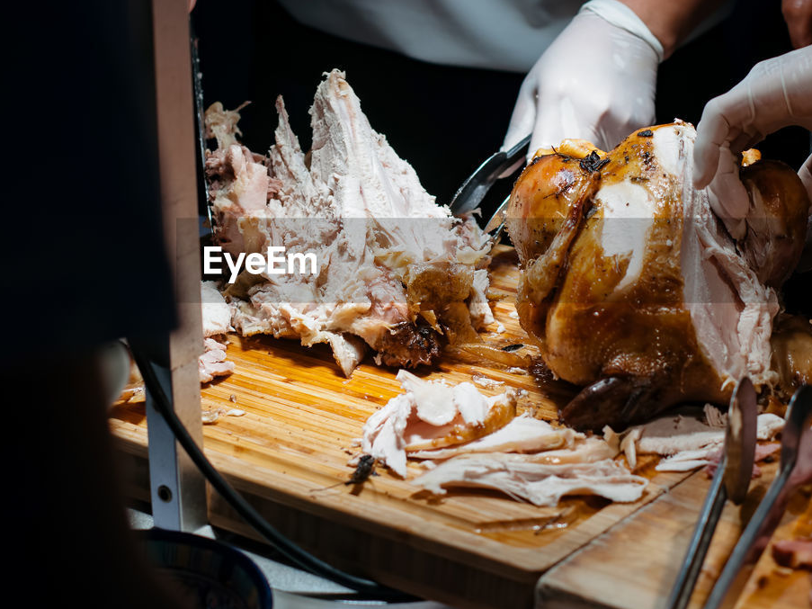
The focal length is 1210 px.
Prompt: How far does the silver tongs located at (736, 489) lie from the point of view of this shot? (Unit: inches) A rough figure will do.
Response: 35

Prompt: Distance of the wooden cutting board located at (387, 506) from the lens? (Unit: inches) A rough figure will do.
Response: 37

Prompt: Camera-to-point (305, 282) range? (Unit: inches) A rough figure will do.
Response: 52

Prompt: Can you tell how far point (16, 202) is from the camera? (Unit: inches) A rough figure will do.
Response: 21

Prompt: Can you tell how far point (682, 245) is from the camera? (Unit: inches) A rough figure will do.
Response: 43

